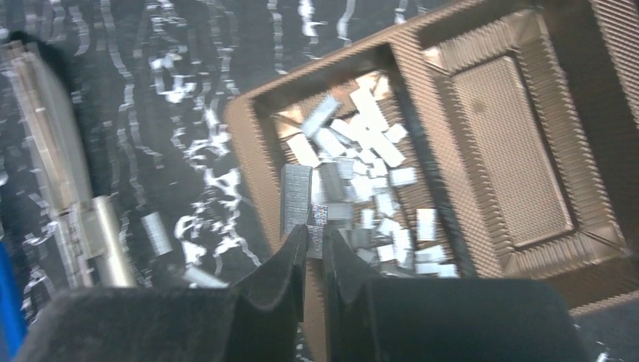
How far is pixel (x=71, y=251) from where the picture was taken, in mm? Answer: about 252 mm
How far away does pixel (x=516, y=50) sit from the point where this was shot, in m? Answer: about 0.229 m
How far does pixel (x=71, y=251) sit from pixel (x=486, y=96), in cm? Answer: about 33.4 cm
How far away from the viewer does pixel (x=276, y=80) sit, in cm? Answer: about 20.5 cm
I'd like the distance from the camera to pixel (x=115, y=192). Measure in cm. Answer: about 27.4 cm
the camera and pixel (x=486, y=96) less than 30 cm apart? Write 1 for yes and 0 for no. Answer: 1
